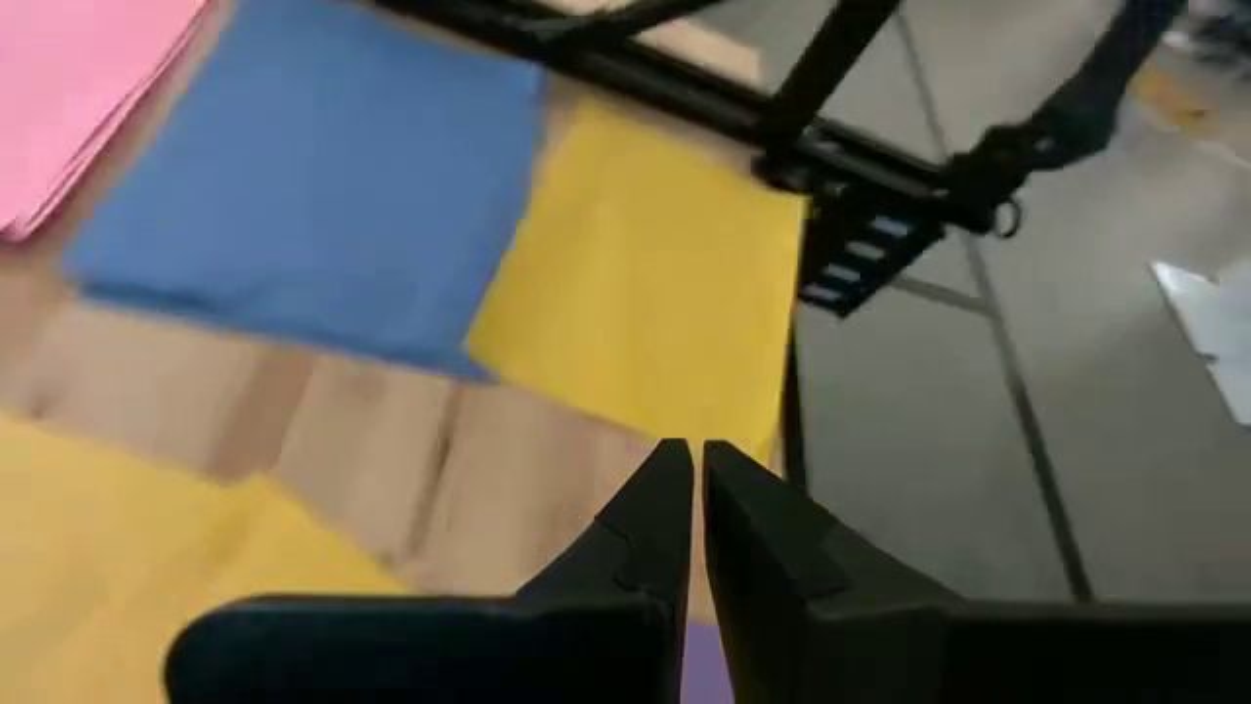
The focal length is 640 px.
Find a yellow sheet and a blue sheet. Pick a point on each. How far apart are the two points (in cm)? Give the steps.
Yellow sheet: pixel (632, 321), depth ≈ 47.4 cm
Blue sheet: pixel (309, 214), depth ≈ 42.0 cm
Difference in the image plane ≈ 22.6 cm
Depth difference = 47.4 - 42.0 = 5.4 cm
Straight-line distance = √(difference in the image plane² + depth difference²) = √(22.6² + 5.4²) = 23.2 cm
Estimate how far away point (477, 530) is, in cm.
36.0
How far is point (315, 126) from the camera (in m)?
0.46
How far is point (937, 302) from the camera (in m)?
1.98
